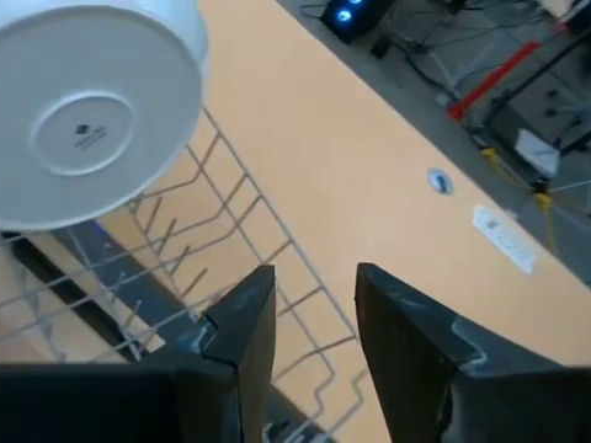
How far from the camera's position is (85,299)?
451 millimetres

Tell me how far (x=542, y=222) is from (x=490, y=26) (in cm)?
126.5

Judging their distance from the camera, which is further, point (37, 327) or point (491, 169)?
point (491, 169)

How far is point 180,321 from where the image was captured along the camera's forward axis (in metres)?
0.503

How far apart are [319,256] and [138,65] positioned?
469 mm

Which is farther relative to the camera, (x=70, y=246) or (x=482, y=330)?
(x=70, y=246)

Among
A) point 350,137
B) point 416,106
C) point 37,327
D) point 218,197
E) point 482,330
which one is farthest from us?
point 416,106

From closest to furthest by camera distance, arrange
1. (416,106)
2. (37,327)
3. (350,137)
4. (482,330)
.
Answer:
(482,330)
(37,327)
(350,137)
(416,106)

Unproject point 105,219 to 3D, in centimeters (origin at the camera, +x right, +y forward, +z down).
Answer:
(-25.5, 52.1, -0.3)

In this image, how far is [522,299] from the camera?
2.797 ft

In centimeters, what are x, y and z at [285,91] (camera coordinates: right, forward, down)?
(-2.3, 82.3, -26.9)

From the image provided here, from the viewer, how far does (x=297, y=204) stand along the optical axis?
2.263 ft

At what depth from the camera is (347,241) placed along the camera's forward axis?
0.702 m

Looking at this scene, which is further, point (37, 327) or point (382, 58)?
point (382, 58)

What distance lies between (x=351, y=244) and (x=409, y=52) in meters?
2.313

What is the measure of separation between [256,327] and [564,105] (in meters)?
4.021

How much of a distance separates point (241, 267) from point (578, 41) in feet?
8.419

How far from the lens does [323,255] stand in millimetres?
662

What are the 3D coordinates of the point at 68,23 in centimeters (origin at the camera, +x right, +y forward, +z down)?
(-11.3, 18.9, -9.8)

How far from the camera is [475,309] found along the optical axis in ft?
2.536

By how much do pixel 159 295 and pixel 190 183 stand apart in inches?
7.26

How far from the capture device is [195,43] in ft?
0.843

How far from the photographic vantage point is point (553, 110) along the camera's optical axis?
10.520 feet
